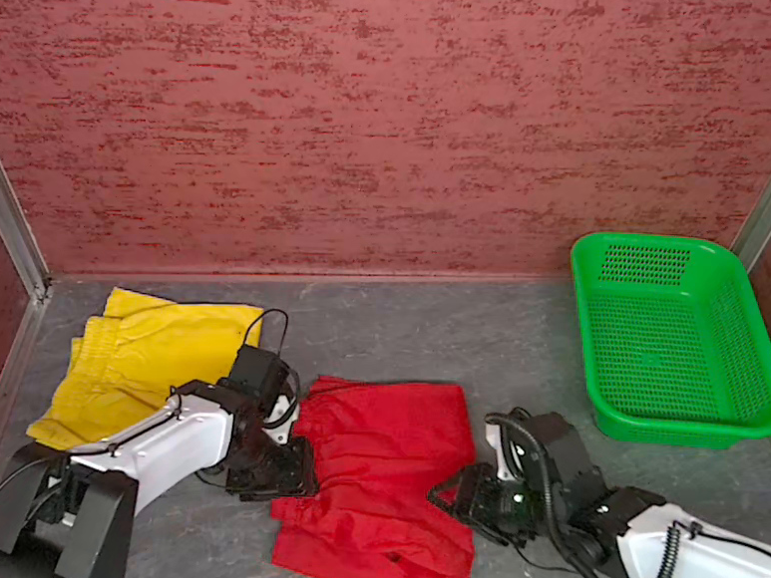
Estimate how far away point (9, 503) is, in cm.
50.6
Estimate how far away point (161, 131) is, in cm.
104.4
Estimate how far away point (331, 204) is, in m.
1.150
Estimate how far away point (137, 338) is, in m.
1.101
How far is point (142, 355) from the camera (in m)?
1.084
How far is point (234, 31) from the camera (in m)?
0.930
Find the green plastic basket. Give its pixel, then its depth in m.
(674, 341), 1.152 m
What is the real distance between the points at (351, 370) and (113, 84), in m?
0.532
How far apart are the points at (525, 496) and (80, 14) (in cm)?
79.9
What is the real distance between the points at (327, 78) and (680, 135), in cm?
52.0
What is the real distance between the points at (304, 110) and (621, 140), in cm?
46.5
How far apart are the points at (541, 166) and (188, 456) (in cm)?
72.8
